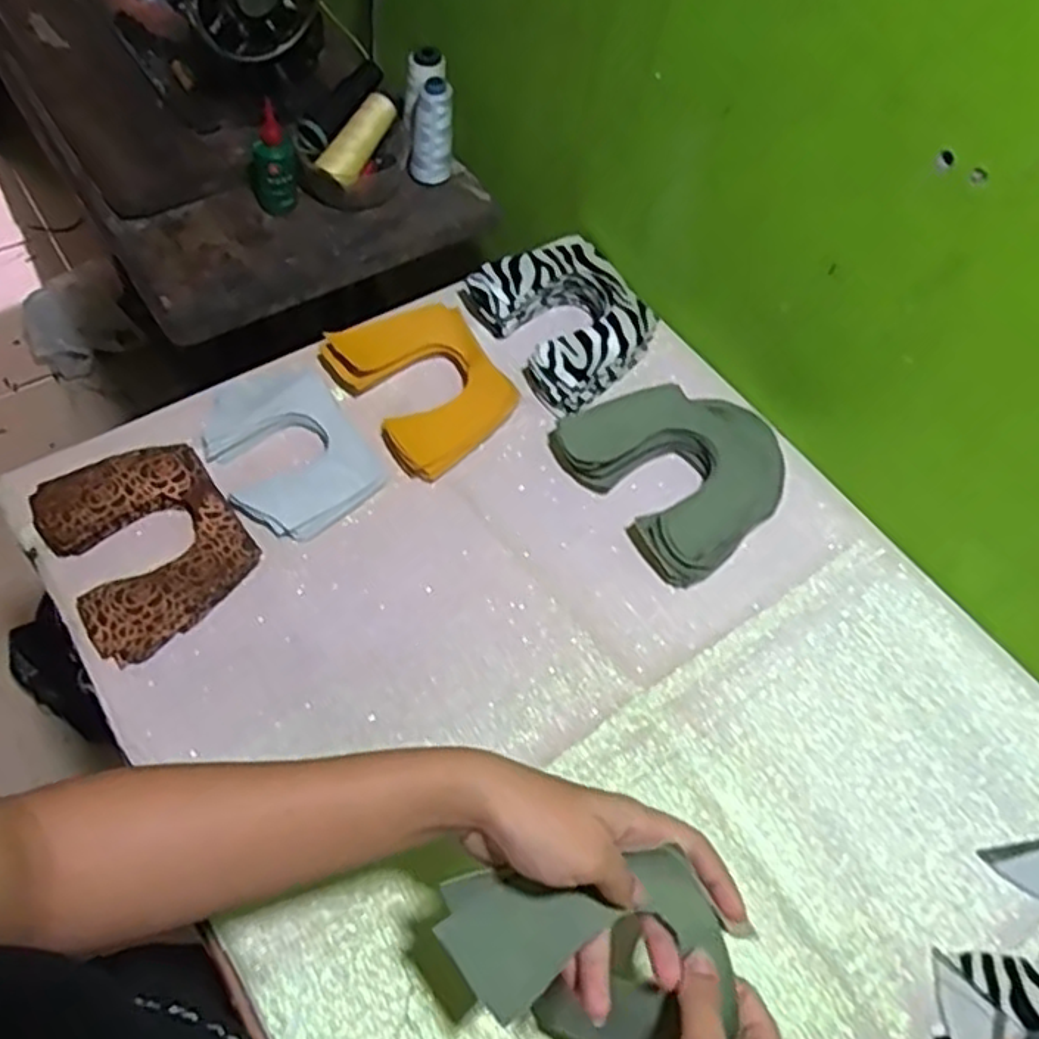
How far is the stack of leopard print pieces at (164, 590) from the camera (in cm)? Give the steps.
Opposite edges: (103, 459), (188, 631)
Physical size ~ 14.9 cm
Apparent size = sqrt((188 - 103)**2 + (631 - 459)**2) = 192 px
Focal length ~ 860 px
Distance = focal length * physical size / apparent size = 860 * 14.9 / 192 = 66.7 cm
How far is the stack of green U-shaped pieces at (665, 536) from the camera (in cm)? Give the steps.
Opposite edges: (570, 415), (712, 574)
Physical size ~ 18.3 cm
Apparent size = sqrt((712 - 570)**2 + (574 - 415)**2) = 213 px
Distance = focal length * physical size / apparent size = 860 * 18.3 / 213 = 73.9 cm
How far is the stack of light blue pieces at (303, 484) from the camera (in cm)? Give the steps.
Opposite edges: (236, 381), (338, 521)
Physical size ~ 14.5 cm
Apparent size = sqrt((338 - 236)**2 + (521 - 381)**2) = 173 px
Distance = focal length * physical size / apparent size = 860 * 14.5 / 173 = 72.1 cm
